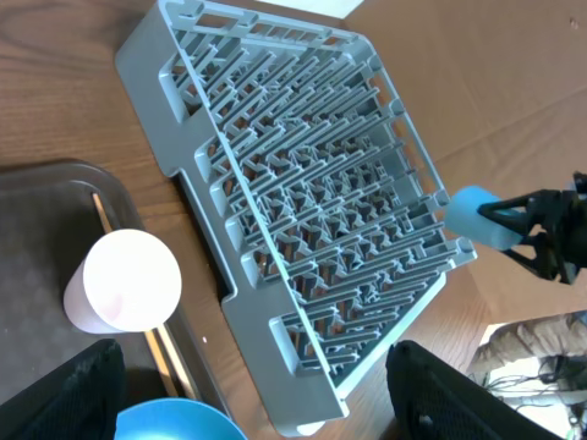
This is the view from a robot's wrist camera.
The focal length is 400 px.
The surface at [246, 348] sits 419 mm from the camera.
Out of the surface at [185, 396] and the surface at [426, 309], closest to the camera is the surface at [185, 396].
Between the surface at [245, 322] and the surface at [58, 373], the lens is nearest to the surface at [58, 373].
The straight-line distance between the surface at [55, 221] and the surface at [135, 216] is 73 mm.
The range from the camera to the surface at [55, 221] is 334 mm.
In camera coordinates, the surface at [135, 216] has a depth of 385 mm.
